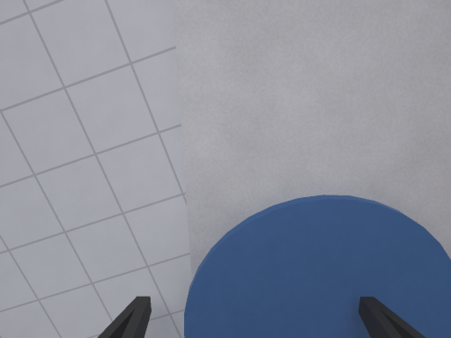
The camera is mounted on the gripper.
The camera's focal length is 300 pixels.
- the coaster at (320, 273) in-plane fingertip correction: Right 2.3 cm, then up 0.8 cm
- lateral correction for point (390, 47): Right
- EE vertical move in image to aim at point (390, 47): Up
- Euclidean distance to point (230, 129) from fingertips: 6.0 cm
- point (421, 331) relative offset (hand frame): Right 6.4 cm, then down 1.8 cm, then forward 0.6 cm
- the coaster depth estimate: 10.5 cm
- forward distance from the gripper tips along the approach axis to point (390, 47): 1.2 cm
